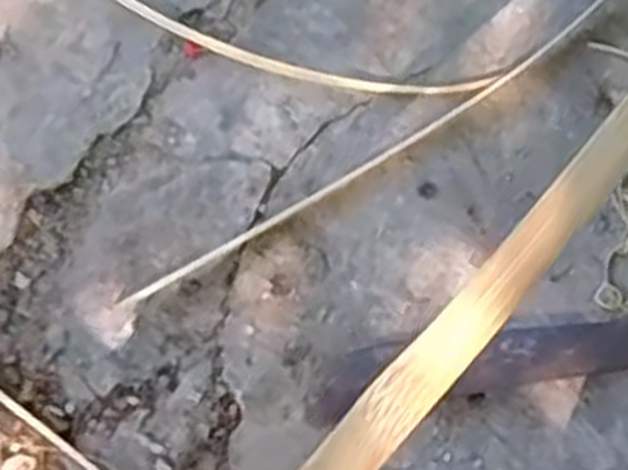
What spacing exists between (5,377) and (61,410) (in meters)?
0.05

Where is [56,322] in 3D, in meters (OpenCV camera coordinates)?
(-0.186, 0.065, 0.818)

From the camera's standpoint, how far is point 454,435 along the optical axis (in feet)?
2.35

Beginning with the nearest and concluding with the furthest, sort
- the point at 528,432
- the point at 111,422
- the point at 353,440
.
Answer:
the point at 353,440 → the point at 528,432 → the point at 111,422

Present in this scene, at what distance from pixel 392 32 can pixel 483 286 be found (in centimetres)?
52.3

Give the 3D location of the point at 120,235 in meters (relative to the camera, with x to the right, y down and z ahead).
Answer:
(-0.145, -0.001, 0.833)

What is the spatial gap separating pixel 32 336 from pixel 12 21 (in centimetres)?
26.9

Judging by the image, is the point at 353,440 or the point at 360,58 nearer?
the point at 353,440

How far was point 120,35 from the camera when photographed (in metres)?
0.88

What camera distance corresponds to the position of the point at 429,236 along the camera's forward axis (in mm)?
769

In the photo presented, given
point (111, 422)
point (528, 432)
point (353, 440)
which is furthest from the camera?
point (111, 422)

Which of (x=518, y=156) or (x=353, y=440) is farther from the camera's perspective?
(x=518, y=156)

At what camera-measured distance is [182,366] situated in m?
0.78

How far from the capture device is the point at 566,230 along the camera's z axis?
35.4 centimetres

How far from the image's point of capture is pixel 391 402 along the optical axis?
0.34m

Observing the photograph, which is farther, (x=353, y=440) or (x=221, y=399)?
(x=221, y=399)

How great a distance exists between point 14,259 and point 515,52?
424 millimetres

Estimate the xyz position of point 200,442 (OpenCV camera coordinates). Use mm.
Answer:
(-76, 148, 762)

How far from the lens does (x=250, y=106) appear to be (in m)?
0.84

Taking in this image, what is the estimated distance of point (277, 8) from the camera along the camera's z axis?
2.815 feet

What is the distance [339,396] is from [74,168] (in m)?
0.29

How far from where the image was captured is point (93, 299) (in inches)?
32.22

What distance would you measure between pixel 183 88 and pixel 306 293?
210mm
